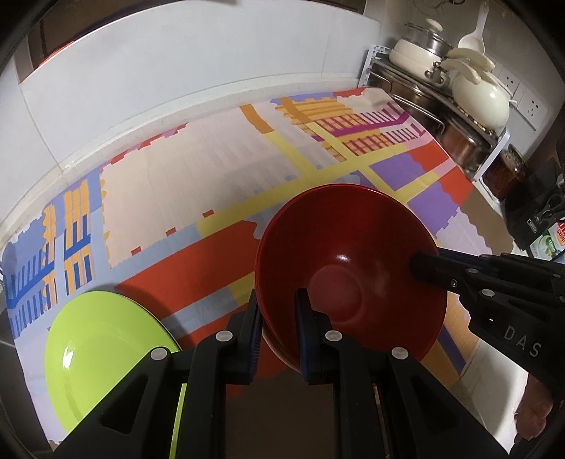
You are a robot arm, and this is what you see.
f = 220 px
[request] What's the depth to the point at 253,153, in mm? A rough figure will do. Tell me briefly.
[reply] About 296 millimetres.
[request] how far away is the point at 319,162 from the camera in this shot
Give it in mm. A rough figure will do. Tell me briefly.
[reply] About 299 millimetres from the camera.
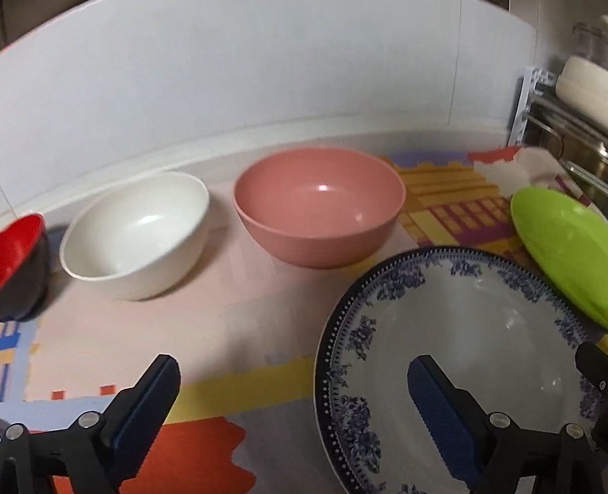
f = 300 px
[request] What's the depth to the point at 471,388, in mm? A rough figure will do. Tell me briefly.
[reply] About 149 millimetres.
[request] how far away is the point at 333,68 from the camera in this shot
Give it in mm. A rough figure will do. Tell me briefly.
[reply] About 276 millimetres from the camera.
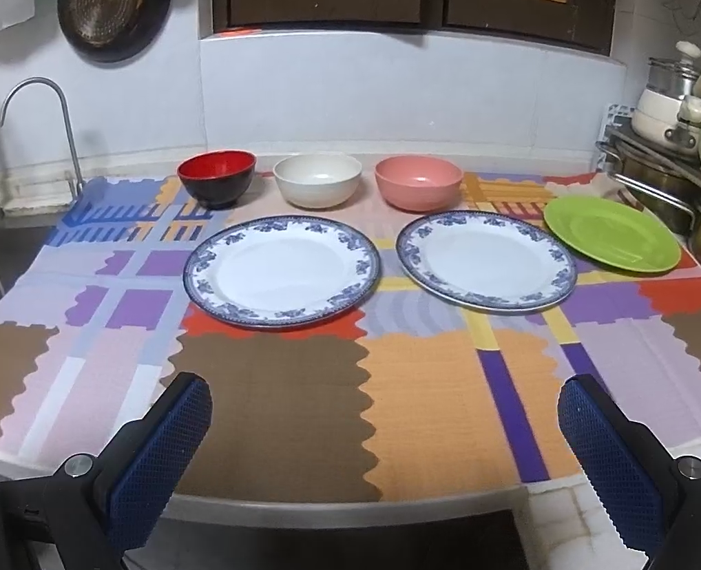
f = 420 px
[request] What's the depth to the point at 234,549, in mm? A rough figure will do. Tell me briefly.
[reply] About 224 millimetres.
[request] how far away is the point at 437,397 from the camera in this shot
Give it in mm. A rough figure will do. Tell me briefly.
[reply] About 321 millimetres from the camera.
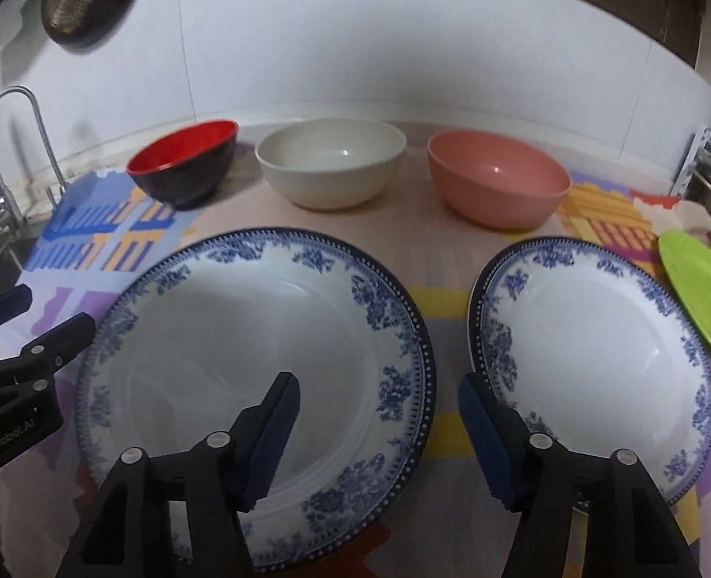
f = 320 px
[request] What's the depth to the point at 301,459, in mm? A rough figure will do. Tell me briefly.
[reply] About 127 millimetres.
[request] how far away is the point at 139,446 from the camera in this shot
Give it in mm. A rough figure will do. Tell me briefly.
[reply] About 124 millimetres from the camera.
